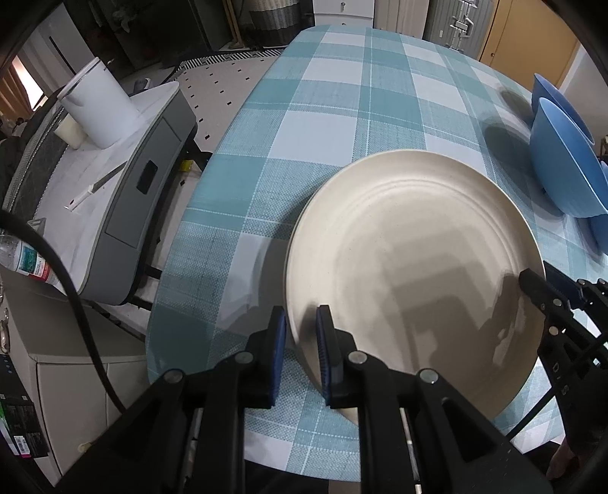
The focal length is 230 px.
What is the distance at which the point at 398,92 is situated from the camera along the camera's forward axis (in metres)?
0.22

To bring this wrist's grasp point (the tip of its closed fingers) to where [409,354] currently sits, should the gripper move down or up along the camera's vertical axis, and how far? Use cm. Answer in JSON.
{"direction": "down", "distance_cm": 3.4}

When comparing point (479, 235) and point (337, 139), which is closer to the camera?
point (479, 235)

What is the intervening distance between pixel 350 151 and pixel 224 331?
0.606 ft

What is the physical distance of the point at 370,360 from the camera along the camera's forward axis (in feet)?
0.24

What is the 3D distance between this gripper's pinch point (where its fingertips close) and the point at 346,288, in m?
0.04

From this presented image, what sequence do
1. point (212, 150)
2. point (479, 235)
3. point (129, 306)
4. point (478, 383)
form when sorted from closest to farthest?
1. point (478, 383)
2. point (479, 235)
3. point (129, 306)
4. point (212, 150)

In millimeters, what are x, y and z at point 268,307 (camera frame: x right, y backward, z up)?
(-23, -159, -39)

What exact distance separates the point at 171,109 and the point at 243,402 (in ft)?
2.06

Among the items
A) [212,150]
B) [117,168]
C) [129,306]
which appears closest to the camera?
[117,168]

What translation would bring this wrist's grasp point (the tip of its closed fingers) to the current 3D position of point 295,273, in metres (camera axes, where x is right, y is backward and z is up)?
(-0.003, 0.000, 0.023)

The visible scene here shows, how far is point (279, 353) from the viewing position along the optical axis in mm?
84

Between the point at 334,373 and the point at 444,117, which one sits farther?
the point at 444,117

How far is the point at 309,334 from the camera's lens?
12.4cm

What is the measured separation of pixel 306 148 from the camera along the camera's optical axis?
20.0 cm

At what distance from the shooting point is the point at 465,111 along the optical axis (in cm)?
20.9

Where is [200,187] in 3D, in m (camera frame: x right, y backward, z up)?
(-0.094, -0.196, 0.060)

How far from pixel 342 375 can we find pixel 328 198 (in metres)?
0.11

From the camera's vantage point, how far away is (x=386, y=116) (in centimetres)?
20.9

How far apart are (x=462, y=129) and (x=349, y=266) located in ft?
0.74

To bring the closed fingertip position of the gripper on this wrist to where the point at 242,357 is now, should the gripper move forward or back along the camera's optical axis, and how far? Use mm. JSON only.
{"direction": "back", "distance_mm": 55}

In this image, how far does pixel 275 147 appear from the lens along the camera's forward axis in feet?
0.67

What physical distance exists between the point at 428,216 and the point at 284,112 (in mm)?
179

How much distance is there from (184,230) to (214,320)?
0.272 ft

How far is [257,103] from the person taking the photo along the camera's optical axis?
0.23 metres

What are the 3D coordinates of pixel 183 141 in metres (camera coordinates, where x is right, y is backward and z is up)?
(-0.319, -0.523, 0.298)

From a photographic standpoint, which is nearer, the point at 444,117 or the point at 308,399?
the point at 308,399
